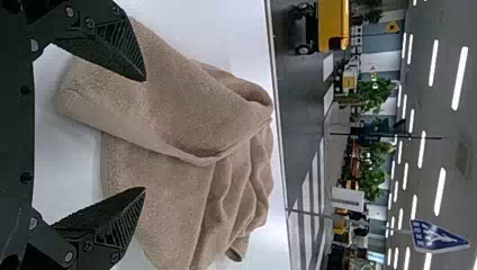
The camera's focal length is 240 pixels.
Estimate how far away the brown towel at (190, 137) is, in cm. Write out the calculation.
Actual span: about 22.7 cm
Edges: (107, 191), (264, 90)
Apparent span = sqrt((264 - 107)^2 + (191 - 90)^2) = 187 px
Distance = focal length * actual span / apparent span = 240 * 22.7 / 187 = 29.1 cm
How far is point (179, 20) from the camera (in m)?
0.31
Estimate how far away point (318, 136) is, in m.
5.90
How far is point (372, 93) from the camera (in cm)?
807.8
